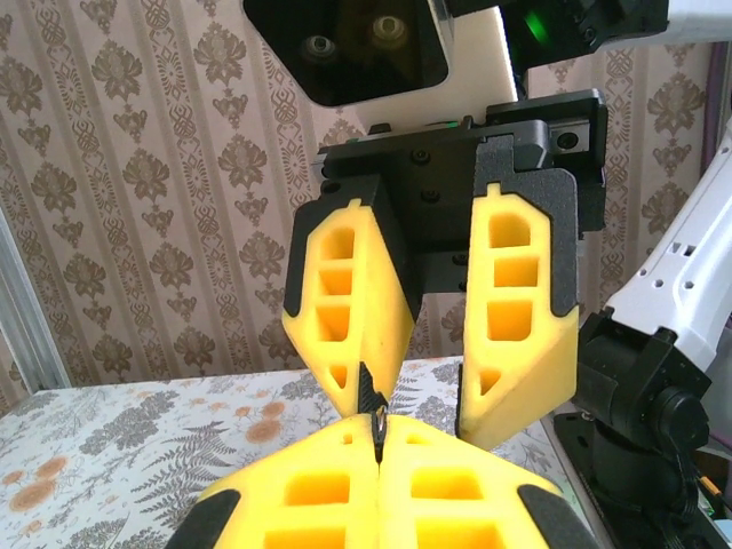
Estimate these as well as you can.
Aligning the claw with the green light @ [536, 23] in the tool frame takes 72 mm to the right and 87 mm up.
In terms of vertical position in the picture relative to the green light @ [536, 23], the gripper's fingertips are further down.
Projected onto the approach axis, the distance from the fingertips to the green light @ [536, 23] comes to 158 mm.
